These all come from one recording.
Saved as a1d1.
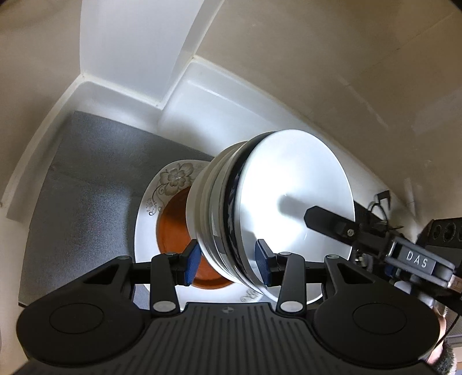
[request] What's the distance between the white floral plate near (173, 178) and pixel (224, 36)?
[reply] Around 26.2 cm, point to point.
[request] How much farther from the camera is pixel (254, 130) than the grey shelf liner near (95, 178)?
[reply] Something like 17.3 cm.
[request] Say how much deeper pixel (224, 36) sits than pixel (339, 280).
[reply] Close to 23.3 cm.
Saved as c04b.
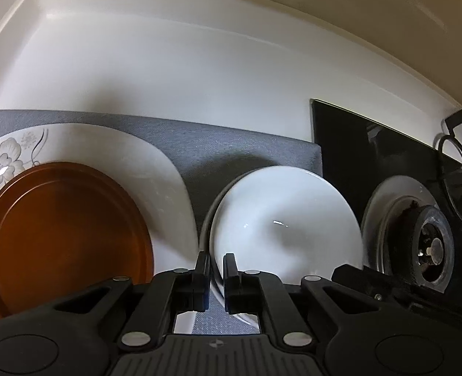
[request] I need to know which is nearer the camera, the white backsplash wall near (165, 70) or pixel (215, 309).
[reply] Going with pixel (215, 309).
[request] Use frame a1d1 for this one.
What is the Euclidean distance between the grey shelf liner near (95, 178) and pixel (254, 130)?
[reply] My estimate is 31.8 cm.
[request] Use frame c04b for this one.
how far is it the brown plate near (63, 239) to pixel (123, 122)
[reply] The distance is about 11.3 cm.
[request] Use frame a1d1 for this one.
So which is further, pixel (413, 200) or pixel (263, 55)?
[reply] The farther one is pixel (413, 200).
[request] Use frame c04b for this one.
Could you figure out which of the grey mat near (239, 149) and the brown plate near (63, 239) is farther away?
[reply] The grey mat is farther.
